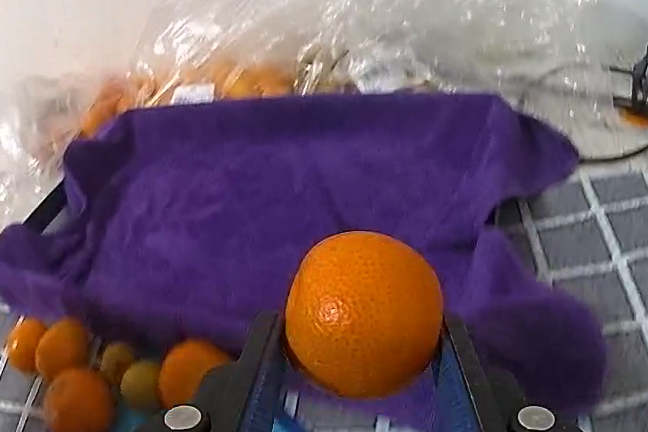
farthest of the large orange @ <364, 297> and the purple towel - the purple towel
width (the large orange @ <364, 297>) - 36 millimetres
